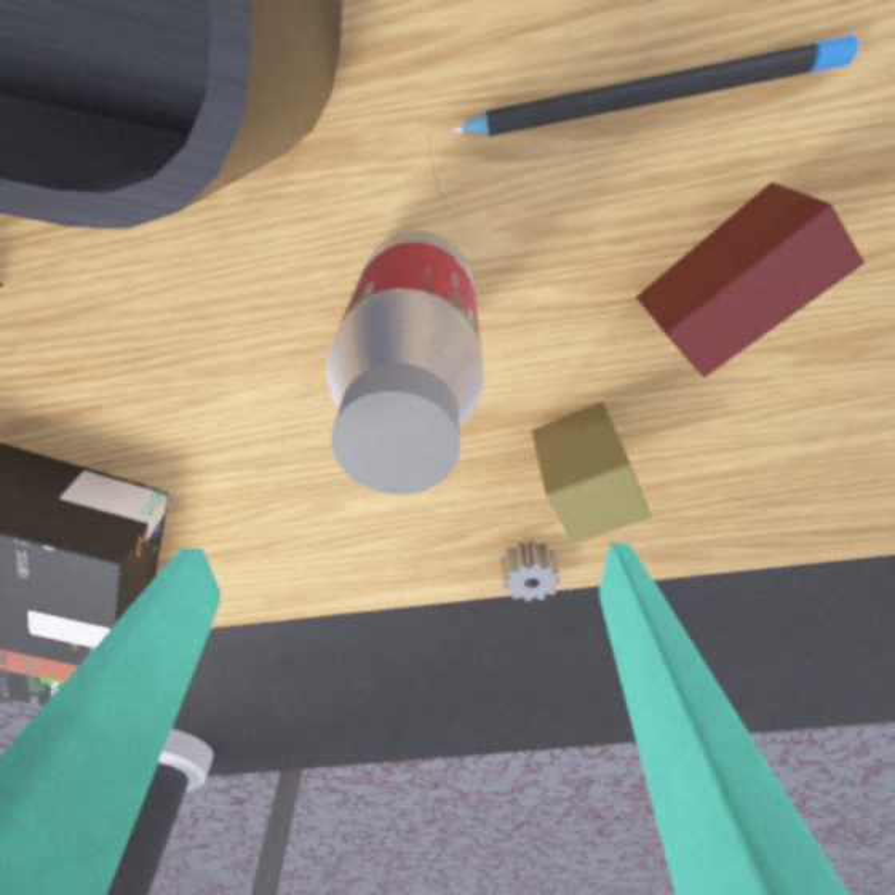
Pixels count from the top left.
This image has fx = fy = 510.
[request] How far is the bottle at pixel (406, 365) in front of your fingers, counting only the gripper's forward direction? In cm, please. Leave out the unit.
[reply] 4.2
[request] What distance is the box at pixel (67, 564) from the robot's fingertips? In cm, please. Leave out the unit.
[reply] 20.9
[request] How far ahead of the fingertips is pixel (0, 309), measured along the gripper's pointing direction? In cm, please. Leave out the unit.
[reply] 13.4
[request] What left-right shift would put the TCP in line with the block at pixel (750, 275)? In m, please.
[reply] right by 0.103
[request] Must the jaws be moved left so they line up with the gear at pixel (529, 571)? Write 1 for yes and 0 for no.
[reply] 0
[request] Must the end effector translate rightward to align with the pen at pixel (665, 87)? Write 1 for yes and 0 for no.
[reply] 1
